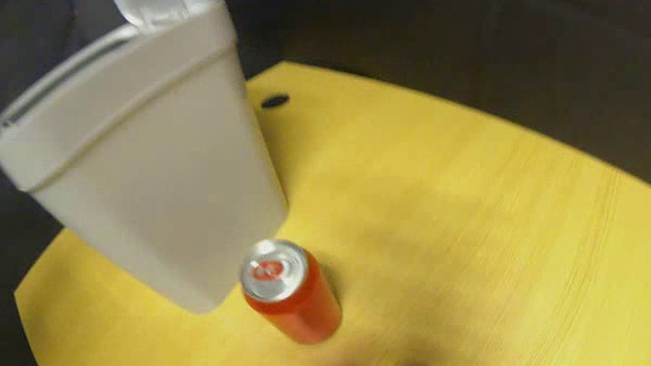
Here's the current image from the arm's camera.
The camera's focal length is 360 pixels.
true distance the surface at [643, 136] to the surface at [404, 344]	465 millimetres.
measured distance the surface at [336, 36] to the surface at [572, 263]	510 millimetres.
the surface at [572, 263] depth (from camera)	300 millimetres.
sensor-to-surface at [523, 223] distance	351 millimetres.
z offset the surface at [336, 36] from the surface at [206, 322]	203 millimetres.
